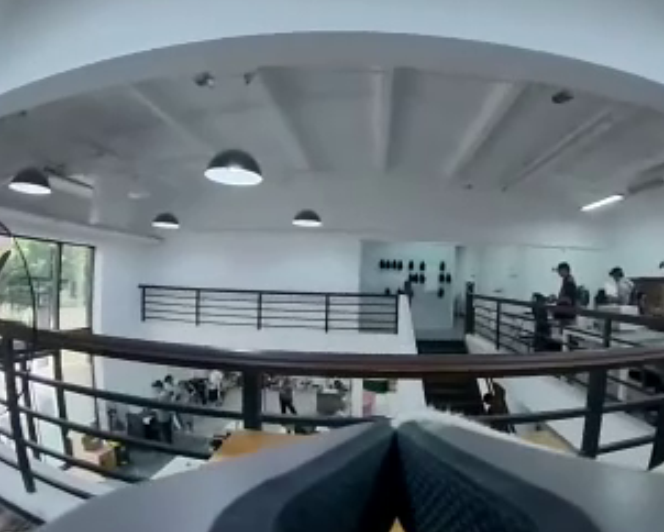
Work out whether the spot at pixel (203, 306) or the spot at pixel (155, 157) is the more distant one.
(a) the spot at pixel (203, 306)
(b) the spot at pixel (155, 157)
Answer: (a)
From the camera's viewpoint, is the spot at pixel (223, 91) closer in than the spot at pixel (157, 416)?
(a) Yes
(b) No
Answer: (a)
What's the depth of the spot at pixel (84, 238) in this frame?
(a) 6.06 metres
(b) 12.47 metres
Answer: (a)
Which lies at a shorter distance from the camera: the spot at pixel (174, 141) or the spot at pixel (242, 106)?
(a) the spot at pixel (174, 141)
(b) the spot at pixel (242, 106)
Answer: (b)
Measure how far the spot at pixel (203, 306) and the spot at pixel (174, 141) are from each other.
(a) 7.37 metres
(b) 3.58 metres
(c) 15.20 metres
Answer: (b)
